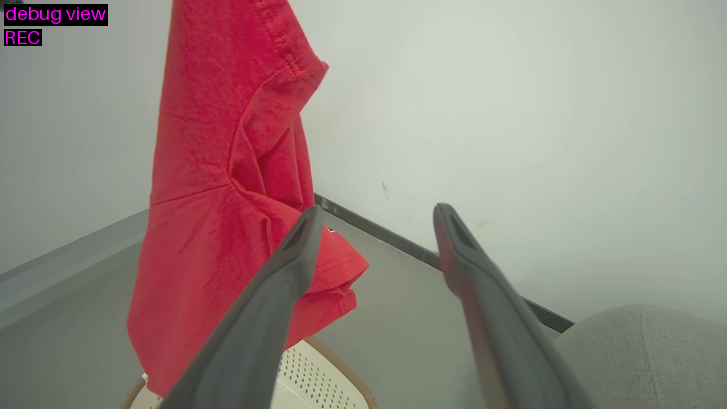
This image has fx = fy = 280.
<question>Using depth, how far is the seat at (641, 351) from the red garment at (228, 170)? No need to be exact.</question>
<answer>approximately 46cm</answer>
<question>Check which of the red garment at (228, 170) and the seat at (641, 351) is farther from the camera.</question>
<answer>the seat</answer>
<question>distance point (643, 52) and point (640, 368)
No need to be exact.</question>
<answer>approximately 46cm</answer>
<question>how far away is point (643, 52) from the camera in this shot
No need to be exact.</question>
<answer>approximately 41cm</answer>
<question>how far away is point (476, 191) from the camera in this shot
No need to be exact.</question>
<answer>approximately 67cm</answer>
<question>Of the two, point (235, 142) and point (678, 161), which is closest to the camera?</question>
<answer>point (235, 142)</answer>
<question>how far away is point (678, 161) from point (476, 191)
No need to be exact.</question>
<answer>approximately 35cm</answer>
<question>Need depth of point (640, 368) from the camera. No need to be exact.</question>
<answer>approximately 29cm</answer>
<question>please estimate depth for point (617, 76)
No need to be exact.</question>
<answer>approximately 44cm</answer>
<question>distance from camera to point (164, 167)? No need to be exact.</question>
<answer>approximately 15cm</answer>
